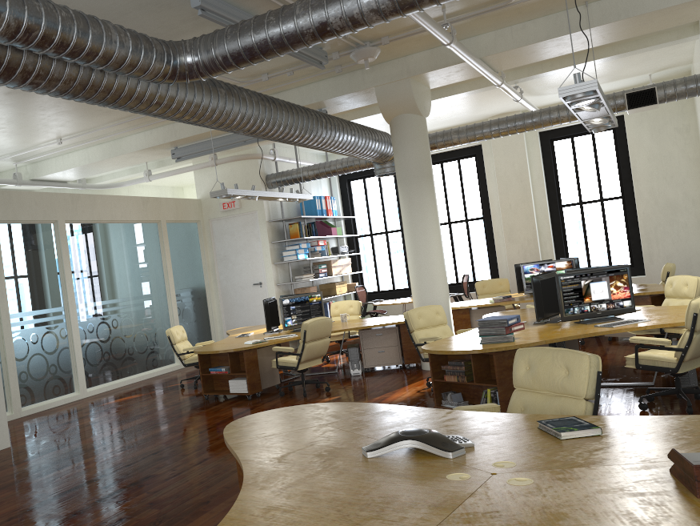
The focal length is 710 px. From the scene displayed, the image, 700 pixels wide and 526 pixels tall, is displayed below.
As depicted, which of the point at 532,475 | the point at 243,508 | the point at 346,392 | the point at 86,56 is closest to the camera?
the point at 243,508

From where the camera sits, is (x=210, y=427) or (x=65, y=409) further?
(x=65, y=409)

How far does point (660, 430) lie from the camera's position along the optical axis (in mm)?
3690

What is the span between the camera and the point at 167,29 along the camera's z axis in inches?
293

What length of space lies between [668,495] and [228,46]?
4.26 meters

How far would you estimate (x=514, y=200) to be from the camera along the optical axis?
54.2 ft

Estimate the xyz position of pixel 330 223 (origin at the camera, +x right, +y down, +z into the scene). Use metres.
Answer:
(-0.49, -0.92, 17.00)

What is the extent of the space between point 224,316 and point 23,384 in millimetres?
5712

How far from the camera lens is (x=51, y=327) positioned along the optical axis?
10.9m

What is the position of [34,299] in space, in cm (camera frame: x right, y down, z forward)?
(-498, 57, 1058)

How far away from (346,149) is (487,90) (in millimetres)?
3410

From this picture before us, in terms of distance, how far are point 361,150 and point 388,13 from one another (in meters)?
6.04

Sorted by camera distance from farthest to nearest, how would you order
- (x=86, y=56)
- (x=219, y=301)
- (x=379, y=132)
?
1. (x=219, y=301)
2. (x=379, y=132)
3. (x=86, y=56)

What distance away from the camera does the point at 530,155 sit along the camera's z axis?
16609 mm

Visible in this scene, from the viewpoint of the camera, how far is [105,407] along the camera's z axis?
1010 cm

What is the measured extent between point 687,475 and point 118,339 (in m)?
10.9

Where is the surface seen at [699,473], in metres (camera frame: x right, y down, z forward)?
(1.17, 0.73, 2.75)

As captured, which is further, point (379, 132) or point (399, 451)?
point (379, 132)

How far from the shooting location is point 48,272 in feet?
35.9

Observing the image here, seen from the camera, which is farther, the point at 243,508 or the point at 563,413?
the point at 563,413

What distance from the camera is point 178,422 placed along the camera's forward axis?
8549mm

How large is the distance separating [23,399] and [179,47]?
6.91 m

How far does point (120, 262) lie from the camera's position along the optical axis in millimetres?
12691
